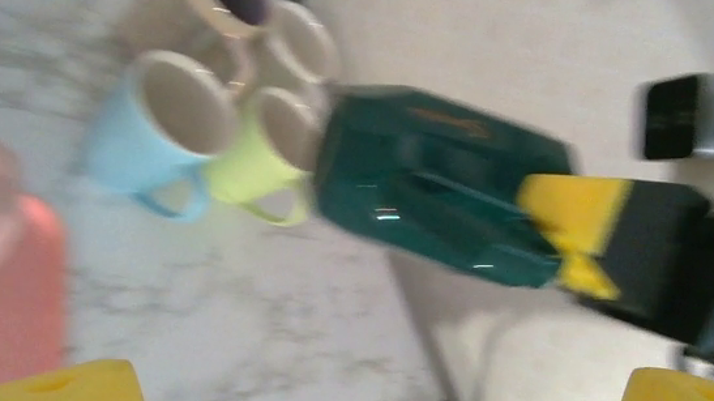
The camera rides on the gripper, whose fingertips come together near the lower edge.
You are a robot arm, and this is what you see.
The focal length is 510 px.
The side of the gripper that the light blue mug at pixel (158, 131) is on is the left.
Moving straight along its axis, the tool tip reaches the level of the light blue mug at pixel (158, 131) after 10 inches.
